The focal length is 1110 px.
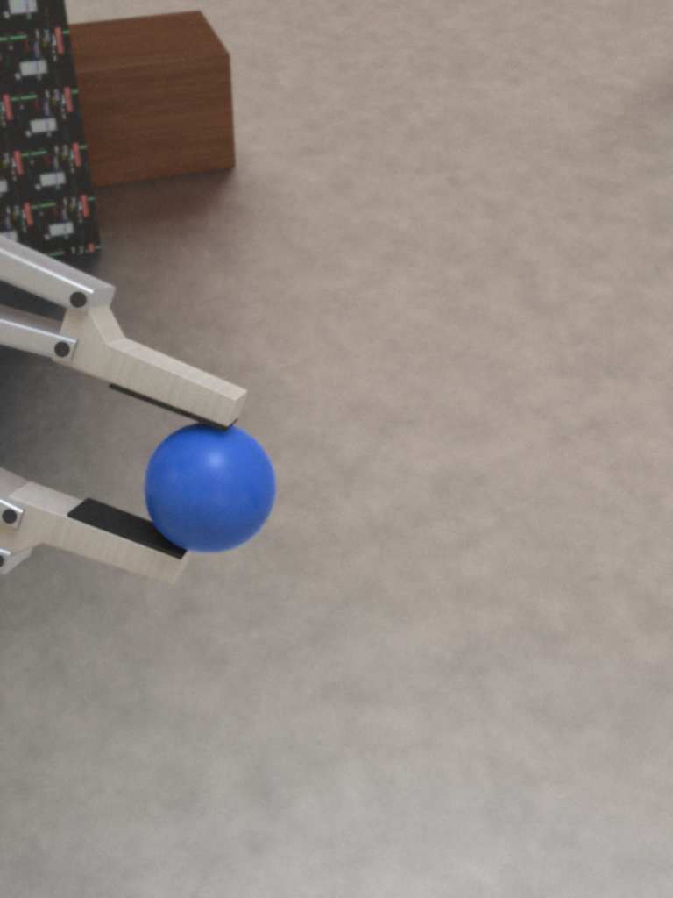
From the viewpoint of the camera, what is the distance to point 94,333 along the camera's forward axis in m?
0.318

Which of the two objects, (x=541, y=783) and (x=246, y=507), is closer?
(x=246, y=507)

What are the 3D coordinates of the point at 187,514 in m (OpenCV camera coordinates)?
(-0.043, 0.019, 0.316)

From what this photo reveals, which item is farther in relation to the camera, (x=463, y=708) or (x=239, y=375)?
(x=239, y=375)

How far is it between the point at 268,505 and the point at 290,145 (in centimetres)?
217.4

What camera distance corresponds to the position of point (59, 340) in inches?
12.46

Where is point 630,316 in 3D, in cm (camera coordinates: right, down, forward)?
(51.0, -23.0, 192.2)

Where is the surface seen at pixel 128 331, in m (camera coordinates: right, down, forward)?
(-0.351, -0.197, 1.869)

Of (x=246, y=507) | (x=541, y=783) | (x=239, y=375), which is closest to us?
(x=246, y=507)

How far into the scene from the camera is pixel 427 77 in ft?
8.759

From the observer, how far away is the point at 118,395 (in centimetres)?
173.9

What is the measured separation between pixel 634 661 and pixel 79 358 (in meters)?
1.167

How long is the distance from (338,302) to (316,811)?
985mm

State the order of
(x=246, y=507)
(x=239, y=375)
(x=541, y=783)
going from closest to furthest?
(x=246, y=507) < (x=541, y=783) < (x=239, y=375)

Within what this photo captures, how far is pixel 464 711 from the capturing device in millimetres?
1304

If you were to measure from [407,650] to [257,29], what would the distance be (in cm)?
204.5

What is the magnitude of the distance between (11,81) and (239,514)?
1.689m

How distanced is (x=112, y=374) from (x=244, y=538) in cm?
6.2

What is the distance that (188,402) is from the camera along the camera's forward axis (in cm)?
32.0

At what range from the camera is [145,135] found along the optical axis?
7.224 feet

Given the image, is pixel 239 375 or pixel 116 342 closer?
pixel 116 342

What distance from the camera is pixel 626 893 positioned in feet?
3.738

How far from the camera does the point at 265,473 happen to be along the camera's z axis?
32.6 cm
